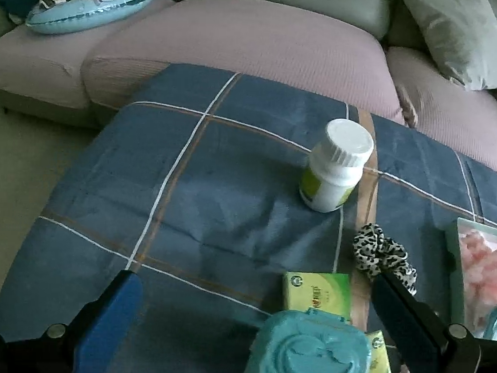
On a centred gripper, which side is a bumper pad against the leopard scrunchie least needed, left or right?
left

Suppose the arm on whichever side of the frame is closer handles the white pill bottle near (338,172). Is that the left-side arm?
no

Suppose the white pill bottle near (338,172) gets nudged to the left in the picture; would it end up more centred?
yes

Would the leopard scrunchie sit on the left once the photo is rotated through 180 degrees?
yes

